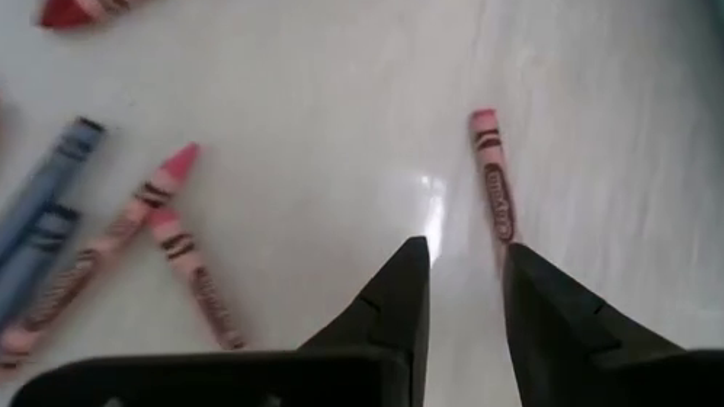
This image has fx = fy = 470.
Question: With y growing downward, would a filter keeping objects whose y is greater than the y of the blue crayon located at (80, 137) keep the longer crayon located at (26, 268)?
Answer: yes

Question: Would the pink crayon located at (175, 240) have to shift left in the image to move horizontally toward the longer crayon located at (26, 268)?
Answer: yes

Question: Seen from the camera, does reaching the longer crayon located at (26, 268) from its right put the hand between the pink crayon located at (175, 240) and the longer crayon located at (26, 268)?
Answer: yes

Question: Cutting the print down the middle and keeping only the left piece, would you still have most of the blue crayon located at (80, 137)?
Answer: yes

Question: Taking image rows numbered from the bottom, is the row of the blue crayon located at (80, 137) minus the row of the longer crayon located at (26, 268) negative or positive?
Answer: positive

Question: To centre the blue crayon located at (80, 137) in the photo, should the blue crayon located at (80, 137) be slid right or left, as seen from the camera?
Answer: right

